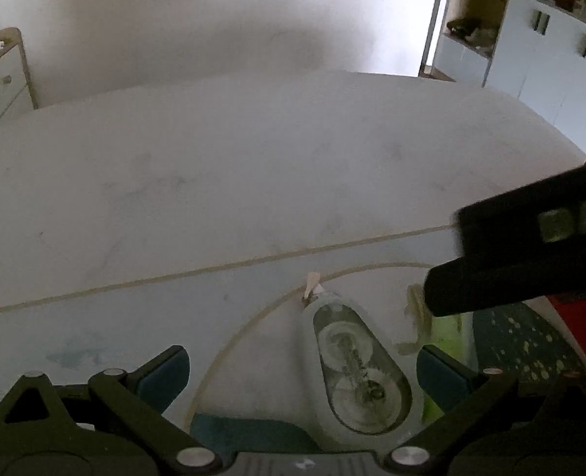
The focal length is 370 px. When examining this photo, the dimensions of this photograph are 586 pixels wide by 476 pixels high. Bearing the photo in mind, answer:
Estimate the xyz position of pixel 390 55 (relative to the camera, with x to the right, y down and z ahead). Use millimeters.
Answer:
(316, -611, 1105)

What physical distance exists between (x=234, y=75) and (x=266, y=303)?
33.6 cm

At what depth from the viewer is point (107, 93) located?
39.6cm

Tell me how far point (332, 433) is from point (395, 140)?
272 mm

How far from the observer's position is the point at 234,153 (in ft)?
0.985

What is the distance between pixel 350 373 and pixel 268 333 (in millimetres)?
49

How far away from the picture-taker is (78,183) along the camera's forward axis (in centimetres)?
27.2

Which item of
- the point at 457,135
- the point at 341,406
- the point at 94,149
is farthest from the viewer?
the point at 457,135

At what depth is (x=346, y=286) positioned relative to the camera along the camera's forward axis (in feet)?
0.687

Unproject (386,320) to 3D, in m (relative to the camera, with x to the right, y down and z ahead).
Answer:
(0.050, 0.044, 0.194)

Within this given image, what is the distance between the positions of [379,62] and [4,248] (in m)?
1.183

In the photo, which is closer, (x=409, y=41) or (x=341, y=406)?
(x=341, y=406)

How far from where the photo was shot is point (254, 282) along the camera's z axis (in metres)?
0.208

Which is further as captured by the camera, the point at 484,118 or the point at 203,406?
the point at 484,118

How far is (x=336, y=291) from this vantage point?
8.14 inches

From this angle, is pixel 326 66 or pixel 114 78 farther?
pixel 326 66

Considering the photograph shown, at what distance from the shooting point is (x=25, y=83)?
783 mm

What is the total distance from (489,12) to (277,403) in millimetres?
2988

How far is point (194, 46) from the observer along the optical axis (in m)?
0.928

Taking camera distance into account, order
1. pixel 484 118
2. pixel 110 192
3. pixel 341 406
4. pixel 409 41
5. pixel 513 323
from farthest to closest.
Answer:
pixel 409 41 > pixel 484 118 > pixel 110 192 > pixel 513 323 > pixel 341 406

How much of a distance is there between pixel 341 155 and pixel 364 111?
0.326ft

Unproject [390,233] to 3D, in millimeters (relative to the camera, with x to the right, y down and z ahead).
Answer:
(65, -3, 243)

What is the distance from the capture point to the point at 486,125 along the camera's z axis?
0.390 metres
